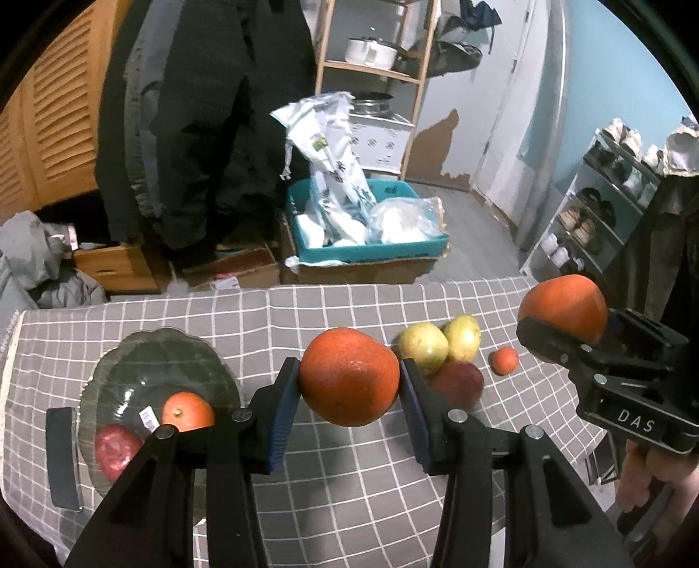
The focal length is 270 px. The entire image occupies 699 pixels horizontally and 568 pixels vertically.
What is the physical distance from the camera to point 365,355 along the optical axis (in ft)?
0.339

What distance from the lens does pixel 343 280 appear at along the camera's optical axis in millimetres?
589

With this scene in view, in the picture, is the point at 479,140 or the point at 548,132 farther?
the point at 479,140

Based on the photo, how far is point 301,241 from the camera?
20.31 inches

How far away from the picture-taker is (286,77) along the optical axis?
0.420 m

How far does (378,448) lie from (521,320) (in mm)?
226

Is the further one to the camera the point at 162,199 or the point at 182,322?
the point at 162,199

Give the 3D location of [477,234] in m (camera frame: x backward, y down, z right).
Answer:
(-1.382, -0.347, 0.744)

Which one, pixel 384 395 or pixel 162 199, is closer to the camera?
pixel 384 395

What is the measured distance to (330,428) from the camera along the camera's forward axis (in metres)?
0.277

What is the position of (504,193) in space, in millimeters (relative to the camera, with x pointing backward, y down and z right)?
(-1529, -702, 1081)

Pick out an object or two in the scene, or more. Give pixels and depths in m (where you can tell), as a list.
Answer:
- red fruit [115,443]
- glass plate [132,354]
- checked cloth [357,494]: 0.230 m

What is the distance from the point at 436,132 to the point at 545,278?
3.586 ft

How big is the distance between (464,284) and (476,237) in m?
1.068

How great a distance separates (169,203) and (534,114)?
192.0 centimetres

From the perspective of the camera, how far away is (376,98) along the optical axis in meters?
0.682

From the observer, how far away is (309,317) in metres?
0.369

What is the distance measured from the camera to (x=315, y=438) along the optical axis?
26.3 centimetres
